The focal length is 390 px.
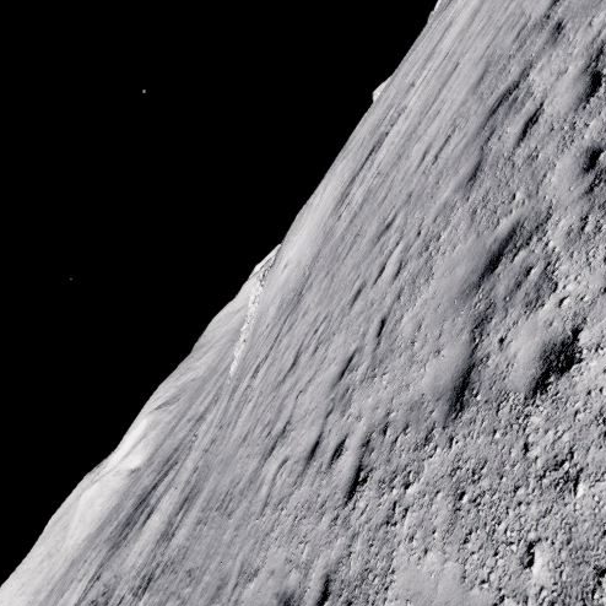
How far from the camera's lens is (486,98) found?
812cm

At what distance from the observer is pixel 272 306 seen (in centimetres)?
2583

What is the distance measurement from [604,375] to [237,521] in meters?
9.81

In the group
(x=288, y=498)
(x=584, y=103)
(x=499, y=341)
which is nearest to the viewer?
(x=499, y=341)

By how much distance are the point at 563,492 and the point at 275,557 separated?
5.66m

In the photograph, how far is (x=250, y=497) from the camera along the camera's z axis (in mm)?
10198

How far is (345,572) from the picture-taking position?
187 inches

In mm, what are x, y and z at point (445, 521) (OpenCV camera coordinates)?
(1302, 1989, 3638)

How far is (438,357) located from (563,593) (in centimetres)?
281

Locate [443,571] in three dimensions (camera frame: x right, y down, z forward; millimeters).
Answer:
(1194, 2273, 3405)

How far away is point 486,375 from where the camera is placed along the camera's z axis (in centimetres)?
405

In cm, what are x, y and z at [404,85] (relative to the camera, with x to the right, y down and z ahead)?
(590, -1268, 2264)

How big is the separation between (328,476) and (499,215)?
4.75m

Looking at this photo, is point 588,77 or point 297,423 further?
point 297,423

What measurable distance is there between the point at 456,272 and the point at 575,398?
9.56ft

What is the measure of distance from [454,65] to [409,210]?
23.0 feet

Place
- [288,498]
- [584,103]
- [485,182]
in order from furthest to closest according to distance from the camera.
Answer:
[288,498]
[485,182]
[584,103]

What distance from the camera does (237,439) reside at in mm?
16170

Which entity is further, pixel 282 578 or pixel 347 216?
pixel 347 216

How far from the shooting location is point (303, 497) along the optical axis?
7.01m

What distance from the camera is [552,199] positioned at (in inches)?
173

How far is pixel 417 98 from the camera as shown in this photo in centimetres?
1635

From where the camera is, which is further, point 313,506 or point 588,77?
point 313,506
